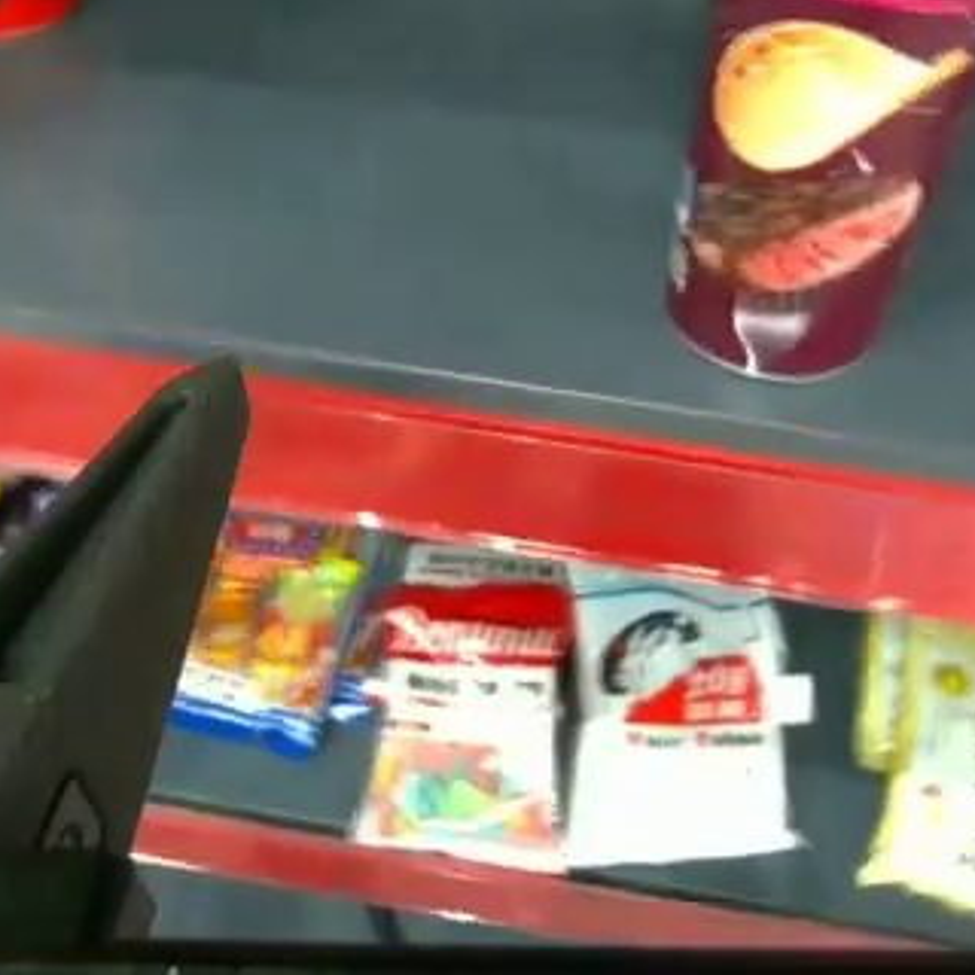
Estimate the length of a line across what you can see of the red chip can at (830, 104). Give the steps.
Real size ≈ 5.7 cm
Endpoints: (713, 65), (944, 142)
Size in pixels = √((944 - 713)² + (142 - 65)²) = 243 px
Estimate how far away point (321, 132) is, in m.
0.36
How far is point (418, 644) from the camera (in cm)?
65.0
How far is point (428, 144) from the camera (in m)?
0.36
